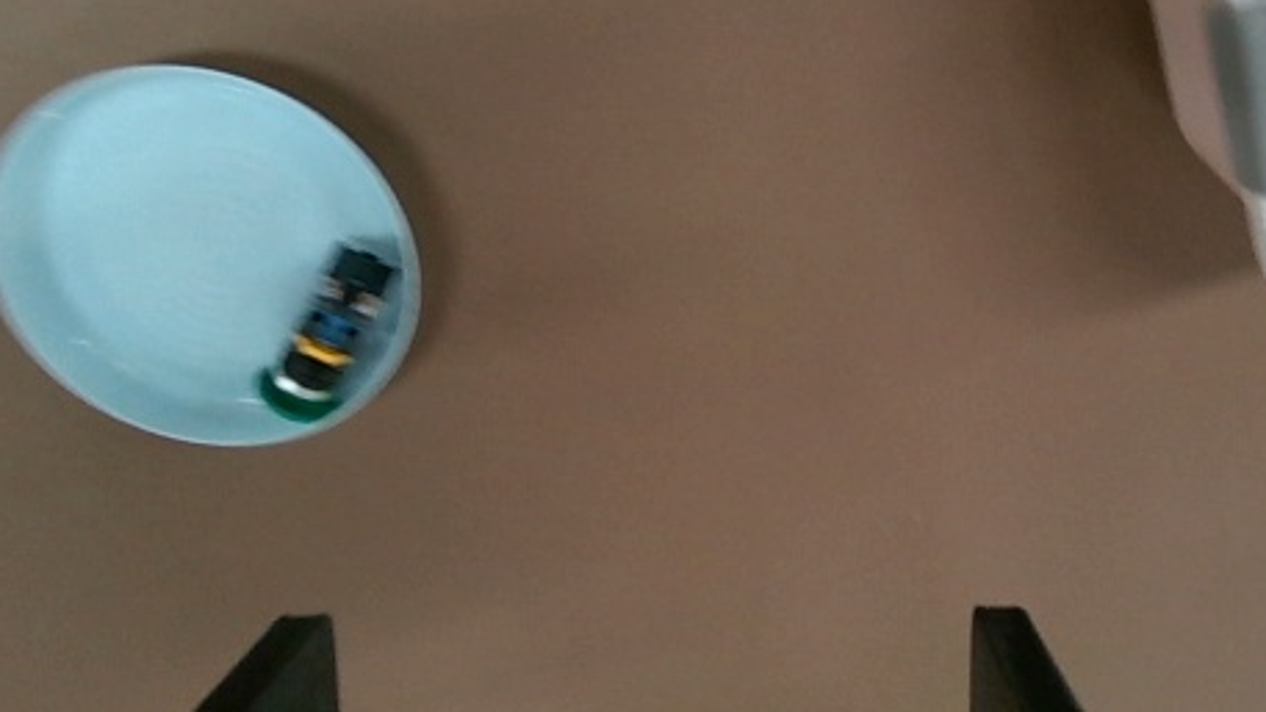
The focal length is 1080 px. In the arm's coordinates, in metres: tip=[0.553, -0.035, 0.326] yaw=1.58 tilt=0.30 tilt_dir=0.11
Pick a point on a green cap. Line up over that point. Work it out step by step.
Green cap: pixel (300, 408)
Spot straight below the gripper: (680, 78)
Gap right in the picture: about -0.178 m
Gap up in the picture: about -0.141 m
Picture right, in the arm's axes = (cos(yaw), sin(yaw)) = (cos(1.58), sin(1.58)) = (-0.009, 1.000)
Picture up, in the arm's axes = (-sin(yaw), cos(yaw)) = (-1.000, -0.009)
Move = gap right * picture right + gap up * picture up = -0.178 * (-0.009, 1.000) + (-0.141) * (-1.000, -0.009) = (0.143, -0.177) m
Goal = tip + move = (0.553, -0.035) + (0.143, -0.177) = (0.696, -0.212) m
Length of the move = sqrt(0.143^2 + (-0.177)^2) = 0.228 m
Lined up to begin with (within 0.02 m)? 0.228 >= 0.02, so no
